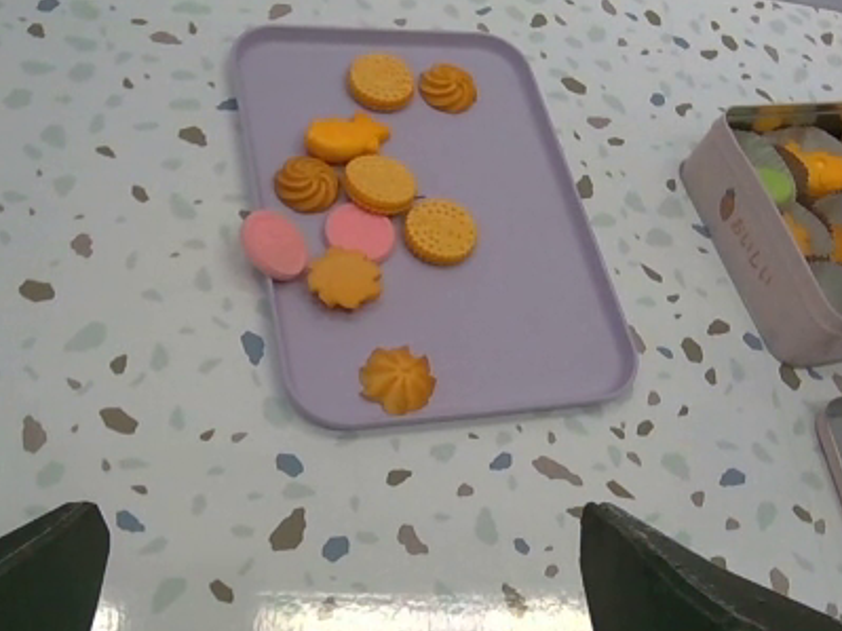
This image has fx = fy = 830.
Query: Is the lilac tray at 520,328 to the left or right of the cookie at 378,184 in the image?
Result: right
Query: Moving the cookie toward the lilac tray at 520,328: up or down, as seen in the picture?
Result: down
